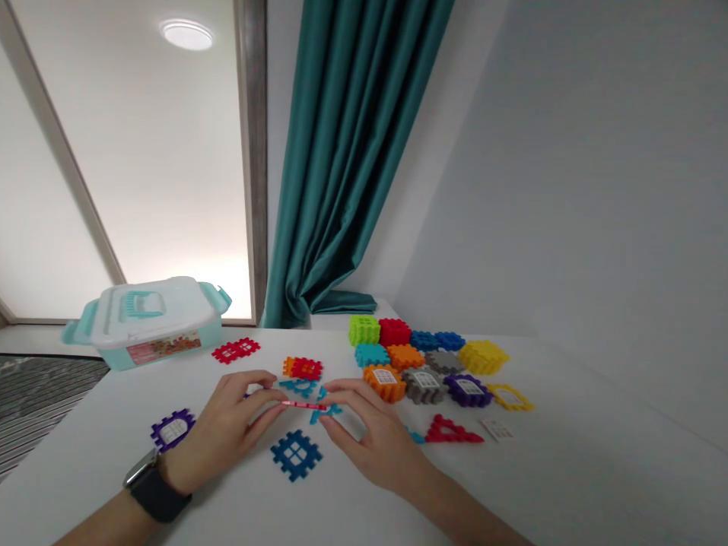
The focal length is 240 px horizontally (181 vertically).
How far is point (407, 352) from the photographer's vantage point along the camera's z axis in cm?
49.5

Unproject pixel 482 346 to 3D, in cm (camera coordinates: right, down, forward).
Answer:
(21.1, 18.3, 54.5)

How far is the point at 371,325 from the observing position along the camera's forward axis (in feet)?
1.68

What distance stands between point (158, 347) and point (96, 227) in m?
1.07

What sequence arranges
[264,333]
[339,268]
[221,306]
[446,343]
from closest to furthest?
[221,306], [264,333], [446,343], [339,268]

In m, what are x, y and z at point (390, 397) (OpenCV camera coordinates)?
(0.037, 0.259, 0.406)

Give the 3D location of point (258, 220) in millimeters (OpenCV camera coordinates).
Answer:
(-429, -297, 920)

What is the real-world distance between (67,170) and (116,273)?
659 mm

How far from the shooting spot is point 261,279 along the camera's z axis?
42.63 inches

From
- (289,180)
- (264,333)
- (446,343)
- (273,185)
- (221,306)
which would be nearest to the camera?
(221,306)

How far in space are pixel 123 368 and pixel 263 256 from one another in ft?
2.59

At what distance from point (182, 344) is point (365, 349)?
0.35m

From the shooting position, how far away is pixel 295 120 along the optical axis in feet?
2.15

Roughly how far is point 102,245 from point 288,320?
1082 millimetres

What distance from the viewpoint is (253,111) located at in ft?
2.31

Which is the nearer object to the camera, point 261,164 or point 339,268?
point 261,164

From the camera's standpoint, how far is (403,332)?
535mm

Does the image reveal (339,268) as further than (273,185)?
Yes

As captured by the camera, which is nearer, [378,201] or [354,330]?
[354,330]

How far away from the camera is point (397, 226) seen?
1181 millimetres

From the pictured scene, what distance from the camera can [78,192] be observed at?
0.68 metres

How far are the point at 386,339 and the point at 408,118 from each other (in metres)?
0.79

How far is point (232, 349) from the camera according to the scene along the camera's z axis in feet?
1.41
